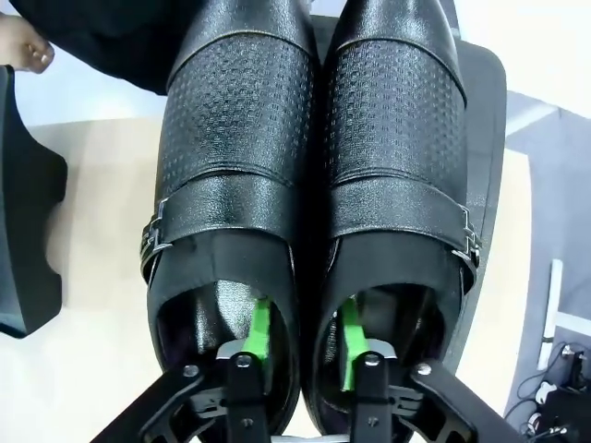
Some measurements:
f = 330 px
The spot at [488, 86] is 115 mm above the table.
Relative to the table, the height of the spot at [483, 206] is 97 mm.
